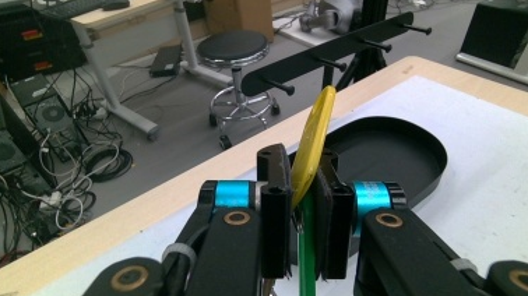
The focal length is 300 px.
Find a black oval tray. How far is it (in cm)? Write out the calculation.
Pixel: (416, 162)
Edge pixels: (331, 134), (439, 176)
Apparent span = sqrt((439 - 331)^2 + (176 - 134)^2) = 116 px
Actual span ≈ 16.0 cm
Depth = focal length * actual span / apparent span = 300 * 16.0 / 116 = 41.4 cm
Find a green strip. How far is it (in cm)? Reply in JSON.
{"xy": [308, 267], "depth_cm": 9.2}
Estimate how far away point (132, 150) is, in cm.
155.7
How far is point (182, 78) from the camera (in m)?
2.088
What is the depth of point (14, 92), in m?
1.394
